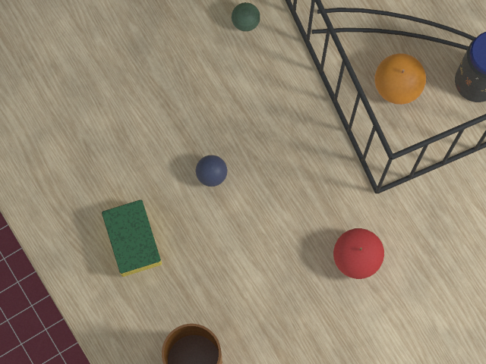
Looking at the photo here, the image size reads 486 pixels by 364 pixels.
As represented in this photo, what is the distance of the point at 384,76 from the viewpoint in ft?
6.724

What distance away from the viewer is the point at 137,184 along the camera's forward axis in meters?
2.076

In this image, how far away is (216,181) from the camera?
2.043 m

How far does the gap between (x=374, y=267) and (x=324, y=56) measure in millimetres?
286

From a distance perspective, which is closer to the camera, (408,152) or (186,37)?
(408,152)

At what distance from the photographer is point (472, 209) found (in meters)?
2.069

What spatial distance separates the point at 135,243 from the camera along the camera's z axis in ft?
6.637

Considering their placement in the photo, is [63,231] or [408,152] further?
[63,231]

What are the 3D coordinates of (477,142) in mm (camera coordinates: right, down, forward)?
(319, -54, 2088)

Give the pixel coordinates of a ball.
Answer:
[211,171]

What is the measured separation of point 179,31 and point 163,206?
24.8 centimetres

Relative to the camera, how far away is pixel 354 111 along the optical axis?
1974 millimetres

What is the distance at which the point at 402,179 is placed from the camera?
2.069 metres

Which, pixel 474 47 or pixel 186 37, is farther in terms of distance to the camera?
pixel 186 37

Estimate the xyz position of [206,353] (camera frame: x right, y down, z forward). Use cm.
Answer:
(-4.9, 22.7, 202.4)

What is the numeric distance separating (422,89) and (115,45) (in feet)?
1.398

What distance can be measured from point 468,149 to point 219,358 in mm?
455

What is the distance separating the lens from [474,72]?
1.982 meters
